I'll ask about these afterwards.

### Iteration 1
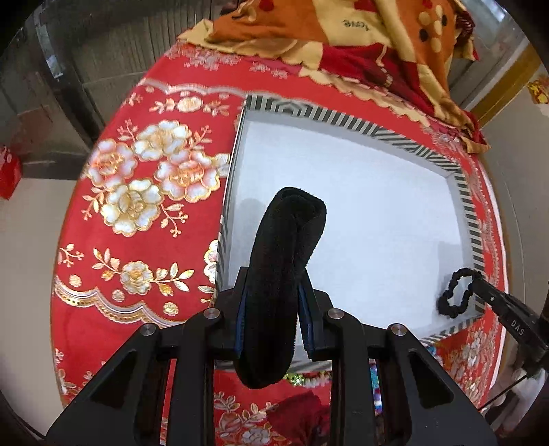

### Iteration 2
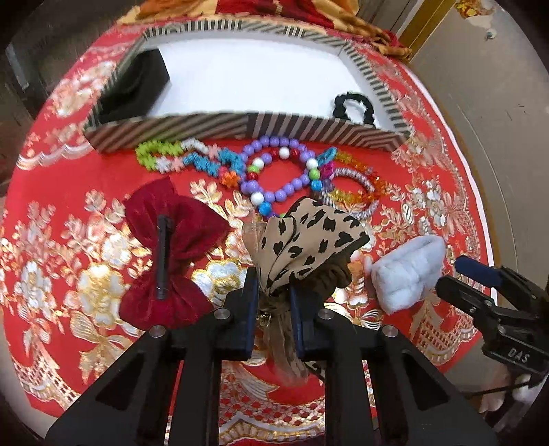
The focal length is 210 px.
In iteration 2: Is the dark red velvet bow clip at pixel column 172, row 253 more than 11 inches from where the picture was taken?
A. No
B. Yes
A
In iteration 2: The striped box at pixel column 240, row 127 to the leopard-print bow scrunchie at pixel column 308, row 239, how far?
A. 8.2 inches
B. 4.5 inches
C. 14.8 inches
B
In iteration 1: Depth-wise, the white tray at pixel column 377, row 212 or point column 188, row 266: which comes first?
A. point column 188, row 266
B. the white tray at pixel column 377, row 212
A
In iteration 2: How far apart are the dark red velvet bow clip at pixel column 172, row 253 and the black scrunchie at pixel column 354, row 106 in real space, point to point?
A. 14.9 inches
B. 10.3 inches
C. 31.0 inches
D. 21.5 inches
B
